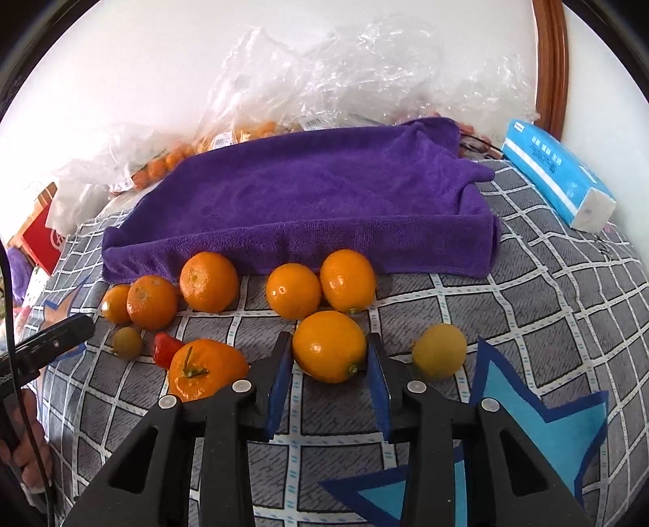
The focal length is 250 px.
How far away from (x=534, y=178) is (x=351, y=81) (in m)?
0.259

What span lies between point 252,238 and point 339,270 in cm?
5.8

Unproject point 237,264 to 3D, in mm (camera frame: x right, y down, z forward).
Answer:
(-61, -8, 158)

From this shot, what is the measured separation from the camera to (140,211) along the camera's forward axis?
21.2cm

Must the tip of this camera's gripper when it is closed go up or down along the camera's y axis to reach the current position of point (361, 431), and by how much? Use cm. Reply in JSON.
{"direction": "down", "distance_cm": 3.4}

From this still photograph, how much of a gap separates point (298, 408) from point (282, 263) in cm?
8.7

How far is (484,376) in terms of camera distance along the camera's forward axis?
10.4 cm

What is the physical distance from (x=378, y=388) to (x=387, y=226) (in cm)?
9.0

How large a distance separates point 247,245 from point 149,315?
0.270 feet

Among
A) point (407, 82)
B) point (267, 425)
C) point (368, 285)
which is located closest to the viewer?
point (267, 425)

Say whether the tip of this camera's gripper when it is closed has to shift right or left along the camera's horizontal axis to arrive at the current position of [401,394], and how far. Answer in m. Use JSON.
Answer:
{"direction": "right", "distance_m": 0.023}

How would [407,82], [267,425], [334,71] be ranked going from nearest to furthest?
[267,425]
[407,82]
[334,71]

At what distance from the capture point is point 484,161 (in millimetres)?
245

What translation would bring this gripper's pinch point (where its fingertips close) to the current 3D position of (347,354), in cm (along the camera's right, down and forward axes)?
(0.6, -0.4, -2.7)

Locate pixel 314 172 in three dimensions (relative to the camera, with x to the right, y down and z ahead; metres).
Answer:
(-0.016, -0.112, 0.254)

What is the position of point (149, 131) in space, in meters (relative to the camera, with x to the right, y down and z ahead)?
(-0.324, -0.262, 0.308)

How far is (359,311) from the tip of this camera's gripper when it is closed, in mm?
25

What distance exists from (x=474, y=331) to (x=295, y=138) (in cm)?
28.9

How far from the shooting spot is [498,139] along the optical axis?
0.983 ft

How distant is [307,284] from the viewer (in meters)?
0.133

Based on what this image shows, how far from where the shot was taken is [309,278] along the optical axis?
13.5cm

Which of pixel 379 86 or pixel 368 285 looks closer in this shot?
pixel 368 285

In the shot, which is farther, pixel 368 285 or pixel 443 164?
pixel 443 164

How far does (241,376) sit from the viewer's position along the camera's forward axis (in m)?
0.100

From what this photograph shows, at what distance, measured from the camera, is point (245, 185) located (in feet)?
0.856

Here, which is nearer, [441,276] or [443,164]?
[441,276]

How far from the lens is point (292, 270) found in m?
0.137
